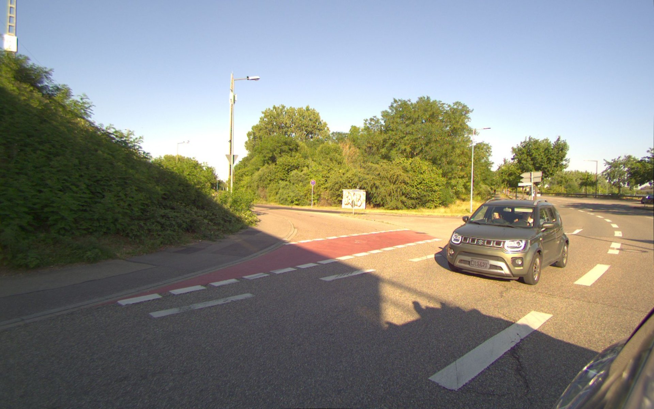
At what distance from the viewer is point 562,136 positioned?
117 ft

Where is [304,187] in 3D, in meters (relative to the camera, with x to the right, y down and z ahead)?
(-2.28, -1.61, 42.48)

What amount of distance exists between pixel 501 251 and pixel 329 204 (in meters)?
34.6

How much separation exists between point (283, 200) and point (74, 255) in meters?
34.4

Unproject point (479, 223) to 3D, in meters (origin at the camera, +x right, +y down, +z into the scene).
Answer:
(3.35, 0.46, 7.22)

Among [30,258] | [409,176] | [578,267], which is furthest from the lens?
[409,176]

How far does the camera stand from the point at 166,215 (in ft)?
34.2

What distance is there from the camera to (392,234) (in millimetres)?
13609

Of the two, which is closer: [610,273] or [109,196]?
[610,273]

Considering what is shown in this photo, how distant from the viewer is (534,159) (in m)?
35.4

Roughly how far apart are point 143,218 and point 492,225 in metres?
9.19

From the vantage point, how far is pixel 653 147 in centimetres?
4268

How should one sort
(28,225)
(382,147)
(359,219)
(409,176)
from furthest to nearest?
(382,147) > (409,176) > (359,219) > (28,225)

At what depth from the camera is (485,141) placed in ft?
147

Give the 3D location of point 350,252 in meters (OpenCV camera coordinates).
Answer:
(0.76, 1.37, 9.19)

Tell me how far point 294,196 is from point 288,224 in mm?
25335

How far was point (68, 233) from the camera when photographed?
7.38 m

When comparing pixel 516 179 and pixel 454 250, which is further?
pixel 516 179

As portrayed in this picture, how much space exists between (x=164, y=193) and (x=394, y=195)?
27.8 metres

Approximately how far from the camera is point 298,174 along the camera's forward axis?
43254 mm

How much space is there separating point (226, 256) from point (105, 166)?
4234mm

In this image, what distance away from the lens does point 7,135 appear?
30.6 ft

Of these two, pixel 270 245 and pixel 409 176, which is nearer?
pixel 270 245
